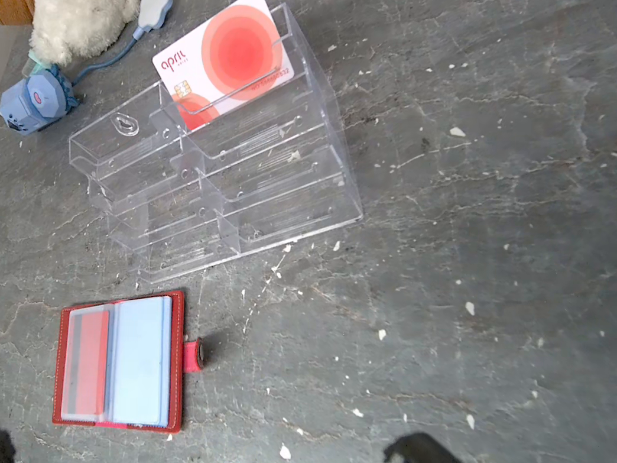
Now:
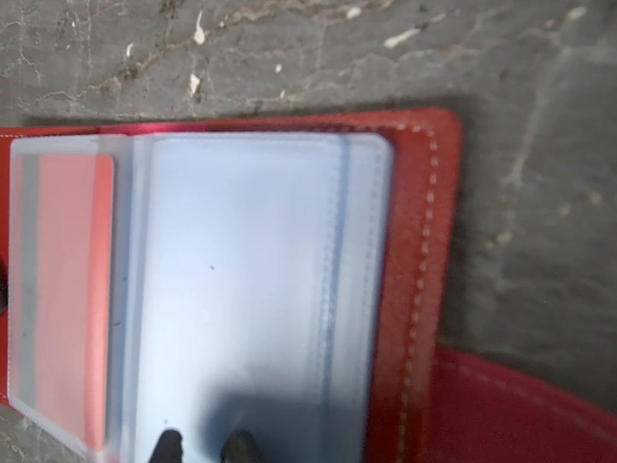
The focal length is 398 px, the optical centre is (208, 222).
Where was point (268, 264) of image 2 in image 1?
[152, 330]
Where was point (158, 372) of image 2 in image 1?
[124, 373]
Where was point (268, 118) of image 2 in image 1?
[155, 293]
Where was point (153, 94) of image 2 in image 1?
[124, 289]
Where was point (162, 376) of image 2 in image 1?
[125, 374]
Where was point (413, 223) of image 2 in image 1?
[181, 314]
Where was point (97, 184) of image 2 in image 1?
[106, 317]
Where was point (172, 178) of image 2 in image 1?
[129, 312]
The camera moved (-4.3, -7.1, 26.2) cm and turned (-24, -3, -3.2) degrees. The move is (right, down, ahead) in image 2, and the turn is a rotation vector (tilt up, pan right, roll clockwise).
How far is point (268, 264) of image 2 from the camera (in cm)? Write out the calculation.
In image 1: (152, 330)
Lens distortion: small, but non-square pixels can throw off triangulation
Depth ≈ 8.7 cm
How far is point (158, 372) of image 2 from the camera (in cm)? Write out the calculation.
In image 1: (124, 373)
Lens distortion: small, but non-square pixels can throw off triangulation
Depth ≈ 10.8 cm
